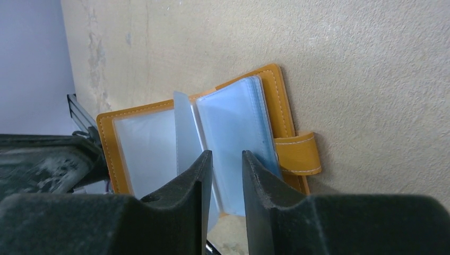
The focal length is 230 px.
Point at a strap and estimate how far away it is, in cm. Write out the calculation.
Pixel: (299, 160)
Endpoints: (278, 158), (317, 151)
Size in pixels = sqrt((317 - 278)^2 + (158 - 151)^2) = 40 px
True size: about 2.2 cm
Distance from the camera = focal length * true size / size in pixels = 230 * 2.2 / 40 = 12.7 cm
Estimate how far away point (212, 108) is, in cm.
16.8
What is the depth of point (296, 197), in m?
0.08
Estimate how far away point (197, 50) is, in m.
0.19
